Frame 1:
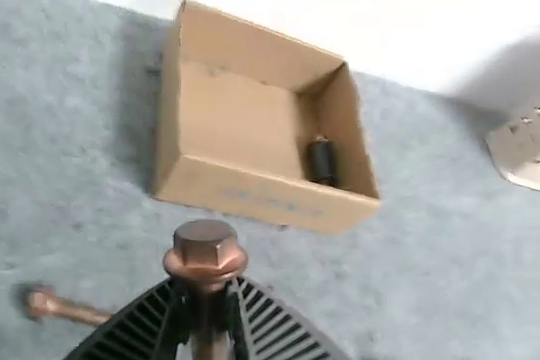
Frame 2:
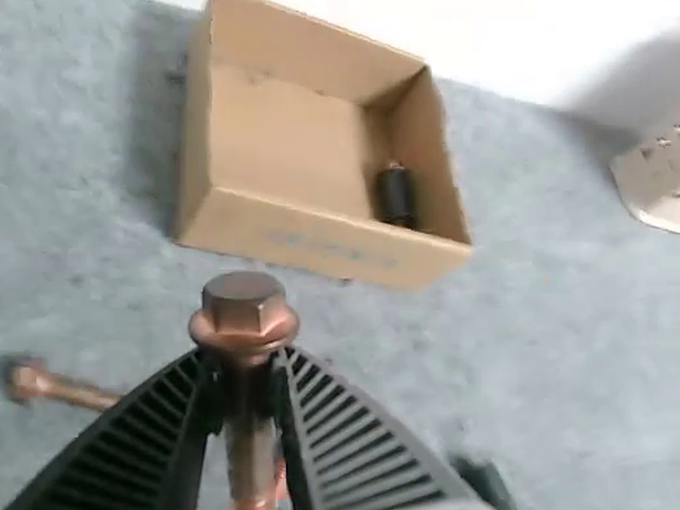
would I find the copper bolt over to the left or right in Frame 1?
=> left
